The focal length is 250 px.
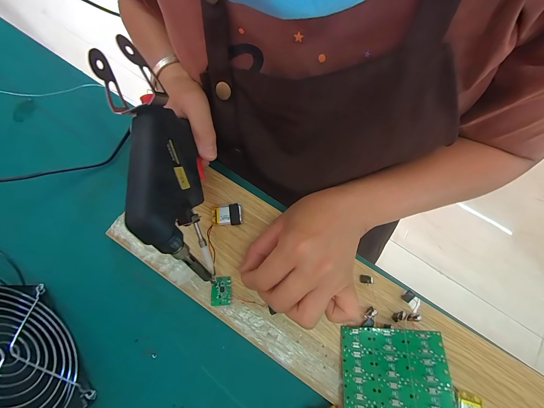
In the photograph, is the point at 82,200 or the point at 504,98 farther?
the point at 82,200

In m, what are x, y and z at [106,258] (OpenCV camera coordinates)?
(-0.175, 0.058, 0.265)

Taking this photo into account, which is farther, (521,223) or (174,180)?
(521,223)

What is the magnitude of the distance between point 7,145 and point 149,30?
0.22 m

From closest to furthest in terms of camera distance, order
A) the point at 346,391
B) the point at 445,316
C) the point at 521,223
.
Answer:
the point at 346,391 → the point at 445,316 → the point at 521,223

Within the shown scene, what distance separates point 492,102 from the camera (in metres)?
0.20

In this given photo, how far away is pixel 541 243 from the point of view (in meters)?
1.08

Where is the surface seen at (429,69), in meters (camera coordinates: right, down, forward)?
(0.107, -0.091, 0.170)

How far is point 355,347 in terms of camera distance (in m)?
0.22

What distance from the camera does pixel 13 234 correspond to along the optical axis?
10.37 inches

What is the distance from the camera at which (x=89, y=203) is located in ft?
0.92

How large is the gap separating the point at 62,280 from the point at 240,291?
180 mm

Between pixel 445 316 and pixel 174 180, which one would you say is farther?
pixel 445 316

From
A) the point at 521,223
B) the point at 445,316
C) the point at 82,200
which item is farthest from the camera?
the point at 521,223

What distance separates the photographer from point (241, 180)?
0.930 ft

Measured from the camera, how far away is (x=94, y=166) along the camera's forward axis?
284mm

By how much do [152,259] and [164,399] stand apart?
123 millimetres

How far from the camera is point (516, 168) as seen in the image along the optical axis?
10.50 inches

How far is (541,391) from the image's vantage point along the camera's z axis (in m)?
0.22

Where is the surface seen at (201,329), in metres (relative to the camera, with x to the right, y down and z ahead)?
(-0.068, 0.121, 0.242)

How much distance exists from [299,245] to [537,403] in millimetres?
248

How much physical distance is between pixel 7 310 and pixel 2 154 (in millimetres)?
201

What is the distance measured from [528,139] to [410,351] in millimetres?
226
